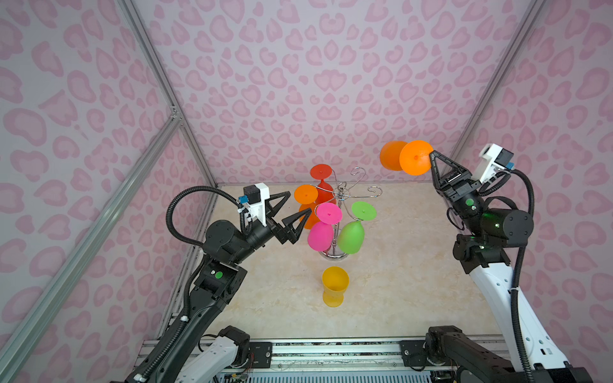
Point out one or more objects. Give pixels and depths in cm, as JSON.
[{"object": "red wine glass", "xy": [321, 172], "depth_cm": 81.5}, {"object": "pink wine glass", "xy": [329, 214], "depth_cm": 68.9}]
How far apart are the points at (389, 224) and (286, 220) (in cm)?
68.4
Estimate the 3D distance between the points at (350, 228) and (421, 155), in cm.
31.3
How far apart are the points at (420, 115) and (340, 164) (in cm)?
40.3
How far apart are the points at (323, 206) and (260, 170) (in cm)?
61.6
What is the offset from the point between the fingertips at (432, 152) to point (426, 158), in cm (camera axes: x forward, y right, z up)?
0.4, -1.2, -1.2
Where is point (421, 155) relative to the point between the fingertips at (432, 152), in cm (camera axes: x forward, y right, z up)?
0.3, -2.2, -0.5
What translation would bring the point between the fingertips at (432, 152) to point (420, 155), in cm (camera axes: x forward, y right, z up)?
0.3, -2.5, -0.5
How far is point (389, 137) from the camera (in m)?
1.065
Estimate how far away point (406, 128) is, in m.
1.029
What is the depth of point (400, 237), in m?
1.028
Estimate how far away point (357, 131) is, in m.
1.047
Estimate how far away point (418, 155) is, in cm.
51.7
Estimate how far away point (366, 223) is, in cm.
107.2
